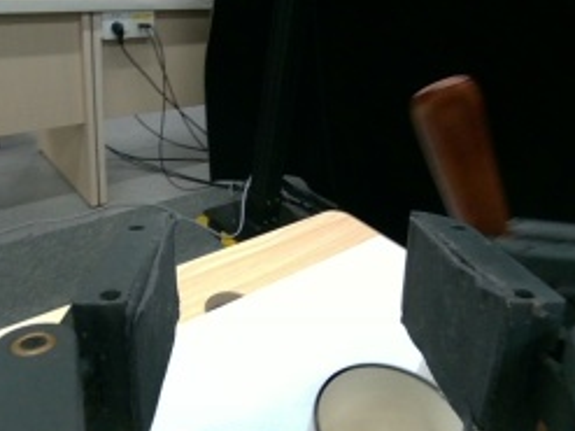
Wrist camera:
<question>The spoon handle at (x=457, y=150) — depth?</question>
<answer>About 14.2 centimeters from the camera.</answer>
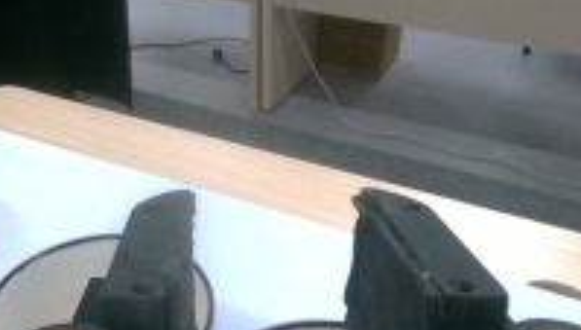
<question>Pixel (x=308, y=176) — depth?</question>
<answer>About 50.7 centimeters from the camera.</answer>
